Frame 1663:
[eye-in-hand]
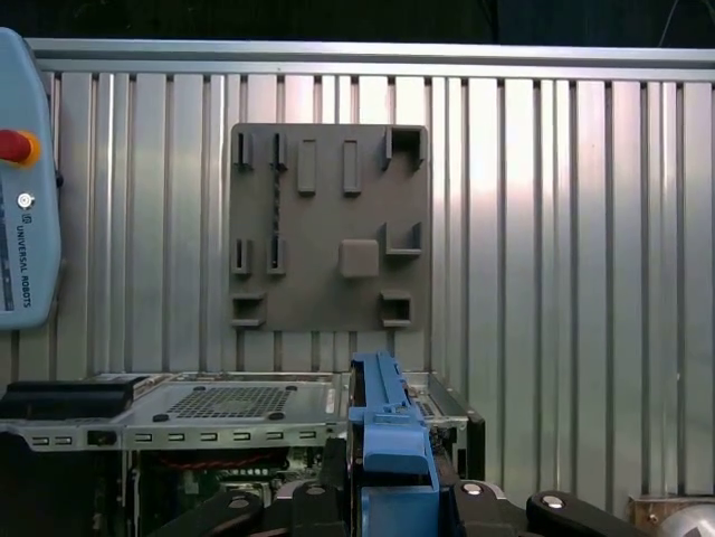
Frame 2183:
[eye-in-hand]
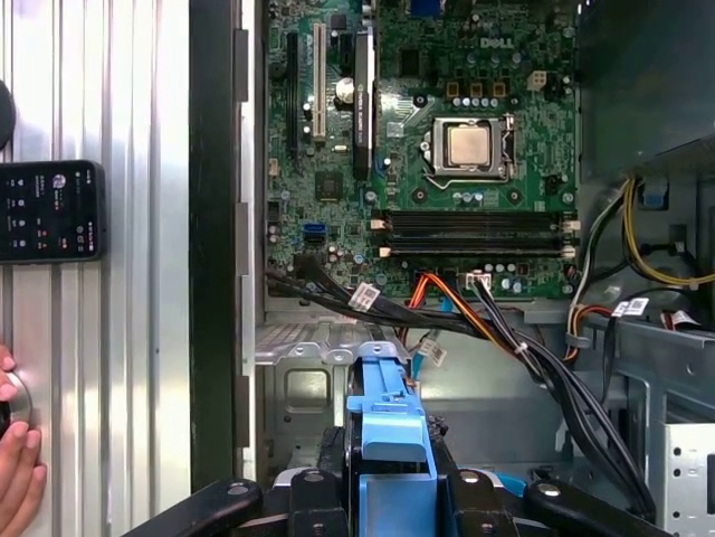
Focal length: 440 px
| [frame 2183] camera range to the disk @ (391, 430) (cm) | 12.4 |
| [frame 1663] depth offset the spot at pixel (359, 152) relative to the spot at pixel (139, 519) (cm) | 7.9 |
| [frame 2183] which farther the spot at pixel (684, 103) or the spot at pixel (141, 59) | spot at pixel (141, 59) |
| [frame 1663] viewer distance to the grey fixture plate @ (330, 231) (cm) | 46.0 |
